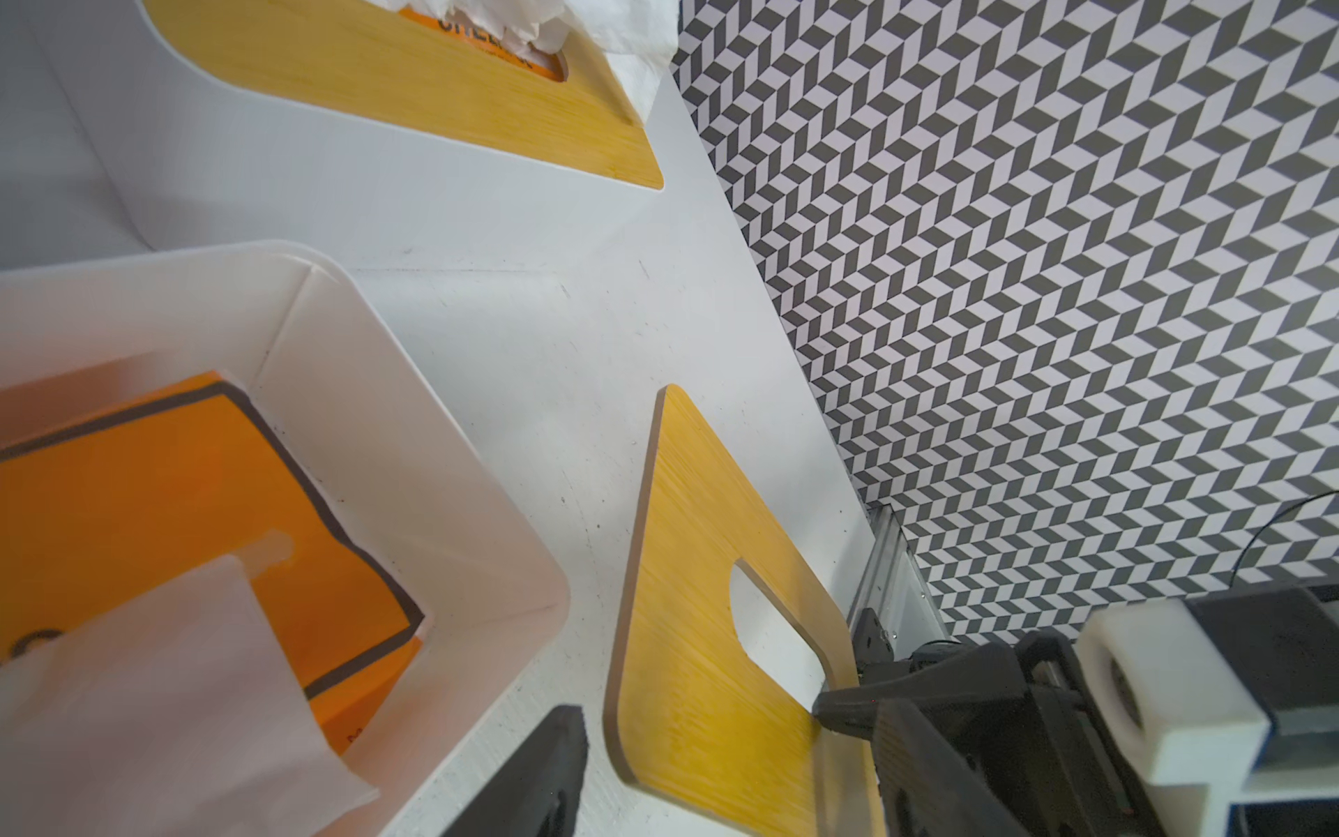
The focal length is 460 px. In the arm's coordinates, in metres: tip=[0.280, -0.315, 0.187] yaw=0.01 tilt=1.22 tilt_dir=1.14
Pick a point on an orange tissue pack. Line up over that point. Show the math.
Orange tissue pack: pixel (180, 494)
Going straight down, the gripper lands at: (660, 718)
Error right in the image ≈ -0.089 m
Error up in the image ≈ 0.044 m
Image right, in the arm's axes = (cos(yaw), sin(yaw)) = (cos(0.01), sin(0.01)) = (1.000, 0.010)
Image up, in the arm's axes = (-sin(yaw), cos(yaw)) = (-0.010, 1.000)
Move = error right · image right + error up · image up = -0.089 · (1.000, 0.010) + 0.044 · (-0.010, 1.000) = (-0.089, 0.043) m
New position = tip + move = (0.280, -0.315) + (-0.089, 0.043) = (0.191, -0.272) m
Distance to move = √((-0.089)² + 0.043²) = 0.099 m
Already lined up (within 0.02 m)? 0.099 ≥ 0.02, so no
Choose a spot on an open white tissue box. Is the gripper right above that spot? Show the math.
Open white tissue box: pixel (433, 470)
Going straight down, the gripper lands at: (660, 718)
Error right in the image ≈ -0.037 m
Error up in the image ≈ 0.071 m
Image right, in the arm's axes = (cos(yaw), sin(yaw)) = (cos(0.01), sin(0.01)) = (1.000, 0.010)
Image up, in the arm's axes = (-sin(yaw), cos(yaw)) = (-0.010, 1.000)
Move = error right · image right + error up · image up = -0.037 · (1.000, 0.010) + 0.071 · (-0.010, 1.000) = (-0.038, 0.071) m
New position = tip + move = (0.280, -0.315) + (-0.038, 0.071) = (0.242, -0.244) m
Distance to move = √((-0.038)² + 0.071²) = 0.081 m
Lined up (within 0.02 m)? 0.081 ≥ 0.02, so no
